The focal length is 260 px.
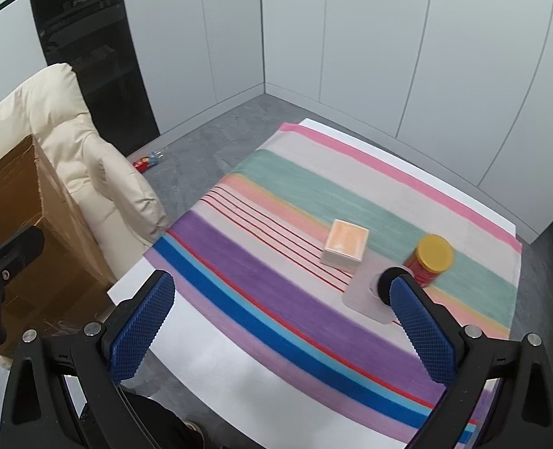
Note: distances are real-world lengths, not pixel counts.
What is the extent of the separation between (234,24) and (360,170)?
1147 millimetres

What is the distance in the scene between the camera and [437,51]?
0.674m

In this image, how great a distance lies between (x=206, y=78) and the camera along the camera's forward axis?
1.151m

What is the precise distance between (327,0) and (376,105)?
1.829ft

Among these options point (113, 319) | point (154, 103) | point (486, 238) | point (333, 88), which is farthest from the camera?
point (333, 88)

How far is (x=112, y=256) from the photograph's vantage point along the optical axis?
419 mm

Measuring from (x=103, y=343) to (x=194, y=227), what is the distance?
0.343m

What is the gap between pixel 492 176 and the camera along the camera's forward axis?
0.826 m

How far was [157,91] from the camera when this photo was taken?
39.31 inches

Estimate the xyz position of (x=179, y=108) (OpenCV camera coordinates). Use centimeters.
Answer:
(-49.8, -57.4, 115.3)

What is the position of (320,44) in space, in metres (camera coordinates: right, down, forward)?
(0.211, -0.862, 1.016)

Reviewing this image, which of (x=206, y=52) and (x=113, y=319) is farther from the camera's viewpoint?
(x=206, y=52)

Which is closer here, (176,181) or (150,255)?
(150,255)

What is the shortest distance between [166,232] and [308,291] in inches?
9.38

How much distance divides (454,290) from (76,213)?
2.189ft

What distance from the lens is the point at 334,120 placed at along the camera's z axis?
1302mm

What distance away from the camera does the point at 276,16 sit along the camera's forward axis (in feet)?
3.431

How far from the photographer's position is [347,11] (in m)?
0.797

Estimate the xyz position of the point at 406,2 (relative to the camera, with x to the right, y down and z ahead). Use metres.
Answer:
(0.491, -0.817, 0.608)

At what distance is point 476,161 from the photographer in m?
0.850

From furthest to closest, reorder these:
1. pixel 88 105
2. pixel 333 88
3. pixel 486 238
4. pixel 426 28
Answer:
pixel 333 88
pixel 88 105
pixel 426 28
pixel 486 238

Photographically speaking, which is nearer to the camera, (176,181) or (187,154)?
(176,181)

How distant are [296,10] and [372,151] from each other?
1006mm
